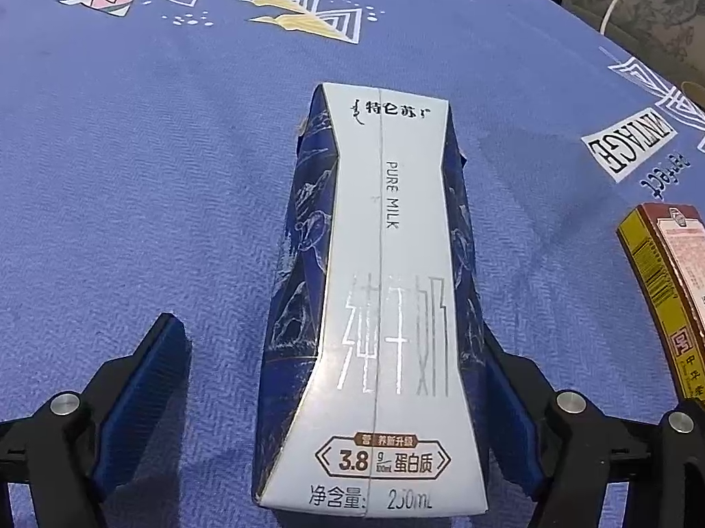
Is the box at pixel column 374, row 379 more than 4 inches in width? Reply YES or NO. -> NO.
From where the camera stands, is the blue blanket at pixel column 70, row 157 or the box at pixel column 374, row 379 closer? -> The box.
